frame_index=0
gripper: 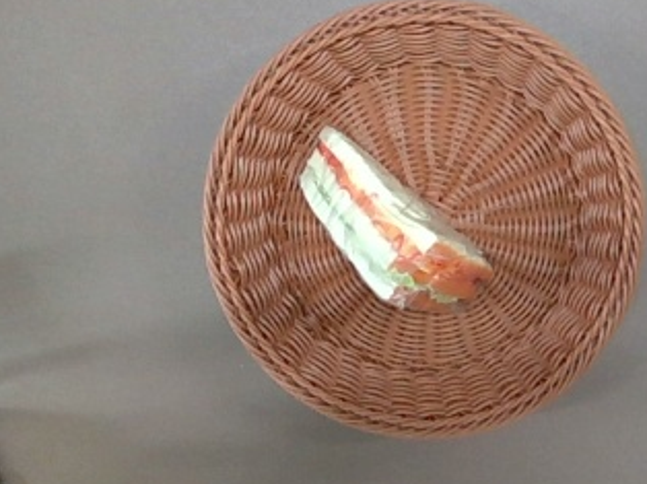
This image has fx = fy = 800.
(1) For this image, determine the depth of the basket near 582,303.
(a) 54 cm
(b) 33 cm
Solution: a
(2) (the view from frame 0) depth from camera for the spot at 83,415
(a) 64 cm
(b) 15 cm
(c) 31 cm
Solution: a
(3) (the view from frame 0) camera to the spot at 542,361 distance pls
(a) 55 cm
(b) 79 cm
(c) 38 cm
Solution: a
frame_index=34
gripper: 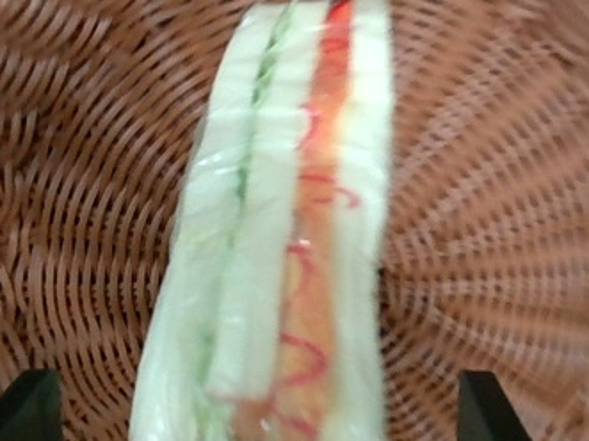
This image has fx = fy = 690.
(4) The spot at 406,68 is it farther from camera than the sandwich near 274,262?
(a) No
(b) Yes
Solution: b
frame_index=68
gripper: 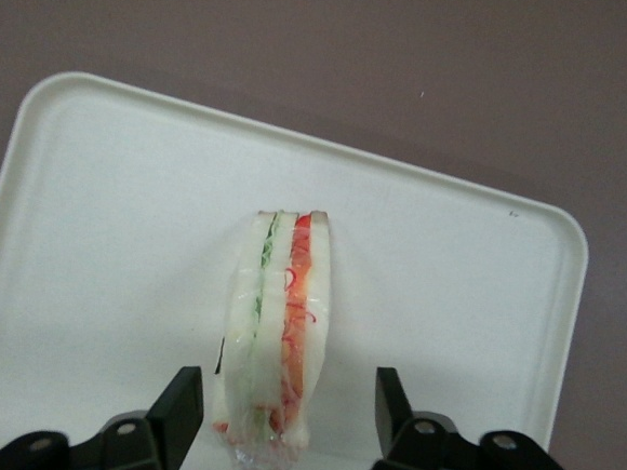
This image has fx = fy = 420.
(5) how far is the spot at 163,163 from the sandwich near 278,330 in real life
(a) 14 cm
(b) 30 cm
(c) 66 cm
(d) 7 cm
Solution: a
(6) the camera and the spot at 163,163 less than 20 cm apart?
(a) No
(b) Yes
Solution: a
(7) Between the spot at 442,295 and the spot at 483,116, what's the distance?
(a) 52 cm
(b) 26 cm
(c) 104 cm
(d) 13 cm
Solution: d
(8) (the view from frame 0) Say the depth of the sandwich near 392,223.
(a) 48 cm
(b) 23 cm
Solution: a
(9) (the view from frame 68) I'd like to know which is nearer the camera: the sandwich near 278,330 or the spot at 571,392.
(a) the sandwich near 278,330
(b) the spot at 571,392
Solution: a
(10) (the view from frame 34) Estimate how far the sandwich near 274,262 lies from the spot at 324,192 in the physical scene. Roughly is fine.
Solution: 2 cm
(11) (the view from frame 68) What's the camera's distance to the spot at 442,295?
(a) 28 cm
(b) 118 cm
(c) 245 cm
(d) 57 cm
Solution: a
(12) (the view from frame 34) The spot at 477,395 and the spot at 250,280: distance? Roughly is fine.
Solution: 5 cm
